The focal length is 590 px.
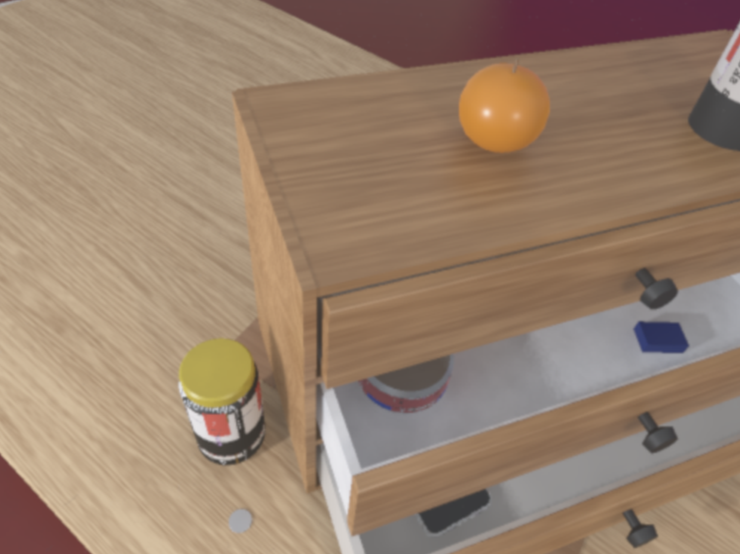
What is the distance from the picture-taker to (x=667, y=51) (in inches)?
22.52

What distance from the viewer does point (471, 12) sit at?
2.684 metres

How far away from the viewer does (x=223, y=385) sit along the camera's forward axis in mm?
511

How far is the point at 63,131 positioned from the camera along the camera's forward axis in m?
0.918

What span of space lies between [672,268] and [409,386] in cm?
23.2

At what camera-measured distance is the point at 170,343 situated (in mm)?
688

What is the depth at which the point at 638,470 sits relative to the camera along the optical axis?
0.613 meters

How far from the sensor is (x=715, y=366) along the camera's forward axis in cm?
47.0

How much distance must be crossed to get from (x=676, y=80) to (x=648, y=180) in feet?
0.541

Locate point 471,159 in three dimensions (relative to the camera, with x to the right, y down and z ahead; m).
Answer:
(0.076, -0.088, 0.438)

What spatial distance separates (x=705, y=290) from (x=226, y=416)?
515mm

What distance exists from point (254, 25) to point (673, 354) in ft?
3.223

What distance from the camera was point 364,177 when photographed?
41.6 cm

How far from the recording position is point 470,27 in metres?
2.589

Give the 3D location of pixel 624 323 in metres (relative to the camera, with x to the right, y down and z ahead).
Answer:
(0.261, 0.047, 0.605)

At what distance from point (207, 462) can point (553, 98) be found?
18.74 inches

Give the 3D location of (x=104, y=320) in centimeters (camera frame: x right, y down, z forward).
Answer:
(-31.0, 5.0, 70.2)

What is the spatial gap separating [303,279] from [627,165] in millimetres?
269
